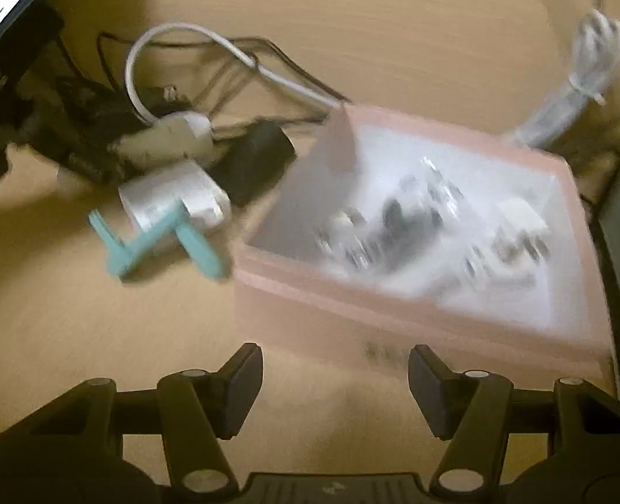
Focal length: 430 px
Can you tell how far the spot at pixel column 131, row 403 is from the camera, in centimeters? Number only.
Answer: 8.3
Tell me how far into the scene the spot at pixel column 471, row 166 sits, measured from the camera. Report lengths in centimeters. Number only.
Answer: 33.9
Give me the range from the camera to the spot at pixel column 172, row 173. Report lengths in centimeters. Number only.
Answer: 34.1
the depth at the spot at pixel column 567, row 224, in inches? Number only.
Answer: 10.8
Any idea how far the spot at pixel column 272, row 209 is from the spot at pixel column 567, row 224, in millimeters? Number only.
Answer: 210
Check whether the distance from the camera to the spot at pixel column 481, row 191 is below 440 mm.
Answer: Yes
